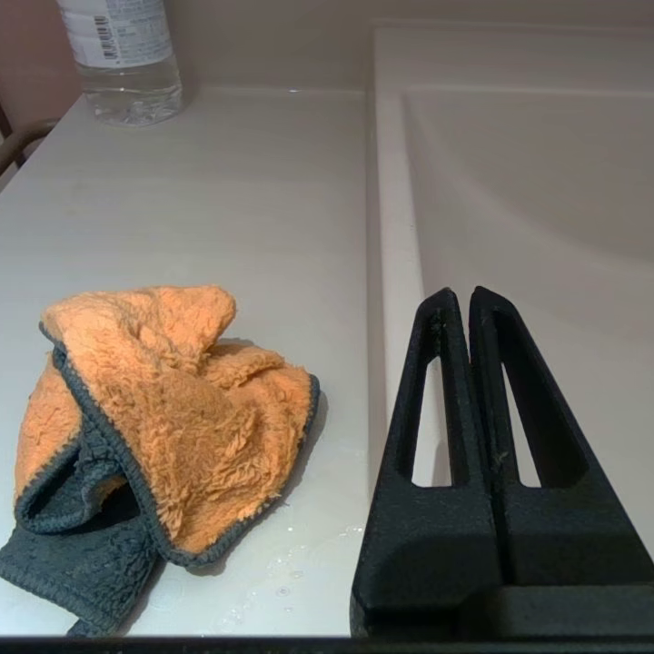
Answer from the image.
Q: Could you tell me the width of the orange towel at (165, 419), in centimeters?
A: 8.6 centimeters.
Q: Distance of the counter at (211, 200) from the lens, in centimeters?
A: 36.7 centimeters.
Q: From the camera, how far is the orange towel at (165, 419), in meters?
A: 0.176 meters.
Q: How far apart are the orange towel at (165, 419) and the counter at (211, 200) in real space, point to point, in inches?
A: 8.9 inches.
